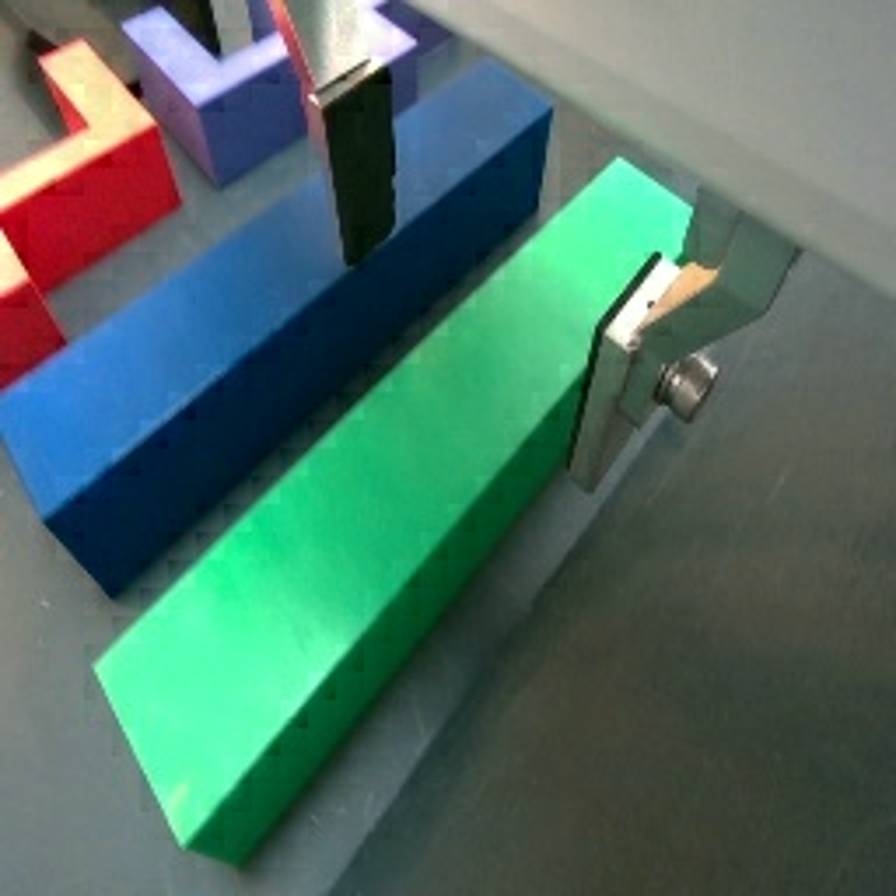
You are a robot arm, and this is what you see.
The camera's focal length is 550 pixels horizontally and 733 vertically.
Not the length, the width: how wide is the green bar at (x=365, y=579)? A rough figure will do. Write numbers in words.
Five centimetres.
distance from camera to the green bar at (x=365, y=579)? A rough figure will do. Write numbers in words.
Thirteen centimetres.
